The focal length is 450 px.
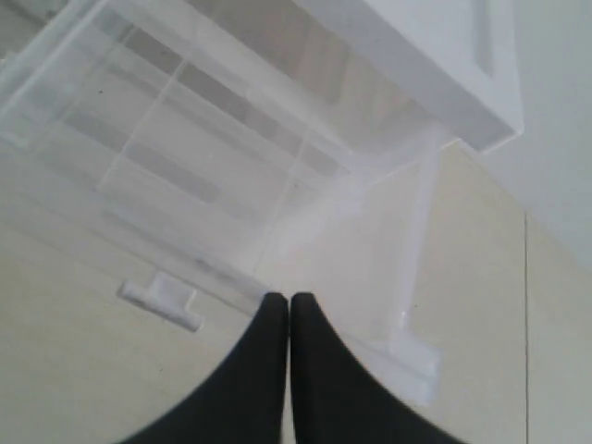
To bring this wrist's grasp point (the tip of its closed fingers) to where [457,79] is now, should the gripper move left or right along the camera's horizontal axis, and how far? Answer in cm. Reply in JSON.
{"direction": "right", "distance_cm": 6.6}

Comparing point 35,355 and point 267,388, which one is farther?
point 35,355

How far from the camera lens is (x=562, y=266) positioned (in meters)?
0.690

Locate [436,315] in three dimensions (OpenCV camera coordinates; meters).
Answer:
(0.146, 0.117, 0.474)

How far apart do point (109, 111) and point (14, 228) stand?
10.9 cm

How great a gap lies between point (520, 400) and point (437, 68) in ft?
1.506

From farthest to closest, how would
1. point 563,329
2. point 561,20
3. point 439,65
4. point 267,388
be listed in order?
point 563,329
point 561,20
point 439,65
point 267,388

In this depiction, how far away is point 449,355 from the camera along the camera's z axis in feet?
1.513

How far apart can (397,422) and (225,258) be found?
296mm

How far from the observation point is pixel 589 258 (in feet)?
2.354

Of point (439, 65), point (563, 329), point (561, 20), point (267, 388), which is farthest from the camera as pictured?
point (563, 329)

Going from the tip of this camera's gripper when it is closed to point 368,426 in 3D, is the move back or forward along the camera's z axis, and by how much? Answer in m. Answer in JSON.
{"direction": "back", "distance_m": 0.057}

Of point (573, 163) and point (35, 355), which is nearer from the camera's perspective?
point (35, 355)

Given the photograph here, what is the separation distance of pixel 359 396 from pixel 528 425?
20.80 inches

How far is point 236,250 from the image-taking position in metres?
0.361

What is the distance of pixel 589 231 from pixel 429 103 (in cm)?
61.5

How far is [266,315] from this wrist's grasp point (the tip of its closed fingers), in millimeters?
21

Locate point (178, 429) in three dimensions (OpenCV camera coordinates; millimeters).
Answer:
(-15, 30, 61)

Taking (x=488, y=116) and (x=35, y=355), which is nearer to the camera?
(x=488, y=116)

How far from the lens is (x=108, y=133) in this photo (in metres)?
0.335

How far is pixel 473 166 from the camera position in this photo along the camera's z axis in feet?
2.126

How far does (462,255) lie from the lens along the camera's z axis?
1.784ft

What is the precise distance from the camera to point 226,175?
1.261ft

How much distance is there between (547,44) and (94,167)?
48.0cm

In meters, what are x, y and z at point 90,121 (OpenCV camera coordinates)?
(-0.146, -0.058, 0.329)

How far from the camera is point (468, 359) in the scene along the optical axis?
47.7 centimetres

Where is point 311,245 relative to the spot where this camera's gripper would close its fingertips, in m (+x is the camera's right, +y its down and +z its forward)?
(0.015, 0.006, 0.287)
